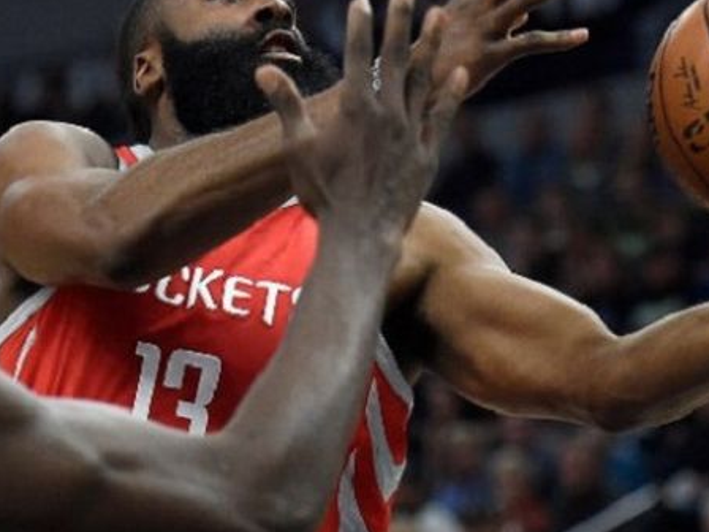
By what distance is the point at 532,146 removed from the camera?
24.0 meters

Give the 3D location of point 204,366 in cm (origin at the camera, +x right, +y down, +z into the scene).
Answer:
(-27, 18, 761)

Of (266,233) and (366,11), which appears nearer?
(366,11)

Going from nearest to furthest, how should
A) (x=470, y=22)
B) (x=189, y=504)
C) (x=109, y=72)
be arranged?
(x=189, y=504) → (x=470, y=22) → (x=109, y=72)

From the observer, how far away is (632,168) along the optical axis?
71.1 ft

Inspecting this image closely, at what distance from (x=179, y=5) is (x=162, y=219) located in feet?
5.73

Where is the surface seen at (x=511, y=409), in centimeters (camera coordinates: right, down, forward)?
(30, 27, 793)

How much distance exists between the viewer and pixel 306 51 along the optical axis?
8.04 m

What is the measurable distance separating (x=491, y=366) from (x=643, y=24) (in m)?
17.7

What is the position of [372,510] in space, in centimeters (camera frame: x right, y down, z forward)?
(3, 46, 774)

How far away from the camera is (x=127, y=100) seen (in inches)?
339

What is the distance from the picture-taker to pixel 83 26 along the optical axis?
103ft

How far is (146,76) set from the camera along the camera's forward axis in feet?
27.7

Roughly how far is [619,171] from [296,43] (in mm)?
13992

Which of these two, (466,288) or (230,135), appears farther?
(466,288)

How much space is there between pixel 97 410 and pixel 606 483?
1430 cm

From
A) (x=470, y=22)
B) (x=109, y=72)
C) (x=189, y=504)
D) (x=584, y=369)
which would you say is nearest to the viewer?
(x=189, y=504)

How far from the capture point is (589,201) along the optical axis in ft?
72.4

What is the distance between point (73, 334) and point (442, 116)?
9.02 ft

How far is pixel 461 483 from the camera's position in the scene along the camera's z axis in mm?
19547

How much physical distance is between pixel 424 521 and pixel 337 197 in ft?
46.5

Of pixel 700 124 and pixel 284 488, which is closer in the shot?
pixel 284 488

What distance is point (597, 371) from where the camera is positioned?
300 inches
